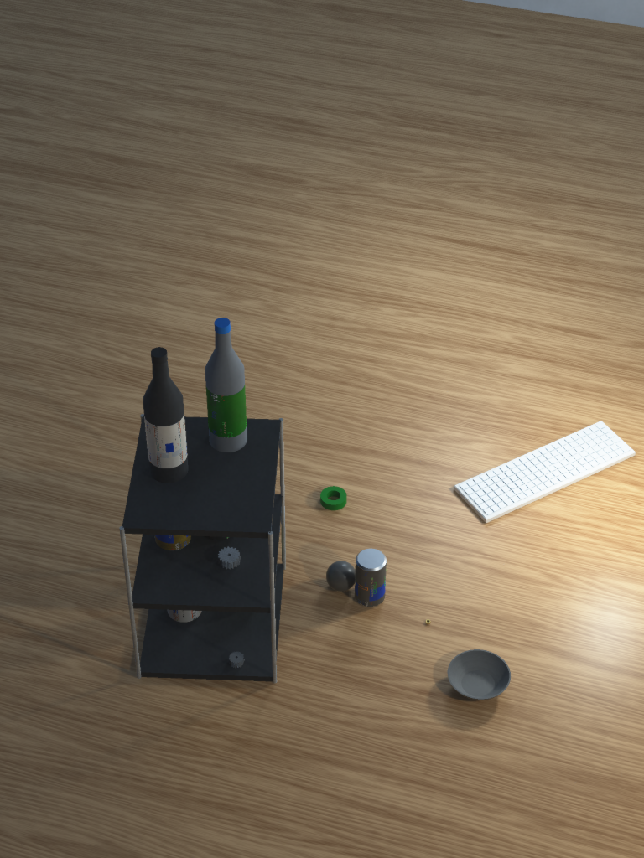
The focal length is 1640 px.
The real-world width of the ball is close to 0.06m.
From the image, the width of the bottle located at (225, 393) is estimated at 0.07m.
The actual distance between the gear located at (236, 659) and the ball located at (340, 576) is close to 0.30m.
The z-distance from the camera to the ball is 3.55m.
